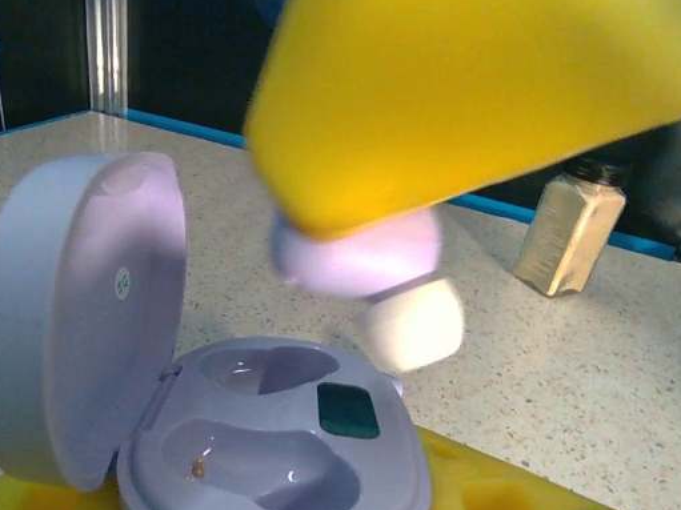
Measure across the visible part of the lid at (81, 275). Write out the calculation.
Actual span ≈ 3.5 cm
Endpoints: (47, 482), (101, 154)
Span in the image = √((101 - 47)² + (482 - 154)²) = 332 px
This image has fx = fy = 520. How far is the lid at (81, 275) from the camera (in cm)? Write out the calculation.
Depth = focal length × actual span / span in the image = 520 × 3.5 / 332 = 5.5 cm
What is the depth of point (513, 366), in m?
0.318
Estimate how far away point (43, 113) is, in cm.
66.5
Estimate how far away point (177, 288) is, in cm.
9.7
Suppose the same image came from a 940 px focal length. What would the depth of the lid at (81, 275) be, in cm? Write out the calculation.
Depth = focal length × actual span / span in the image = 940 × 3.5 / 332 = 9.9 cm
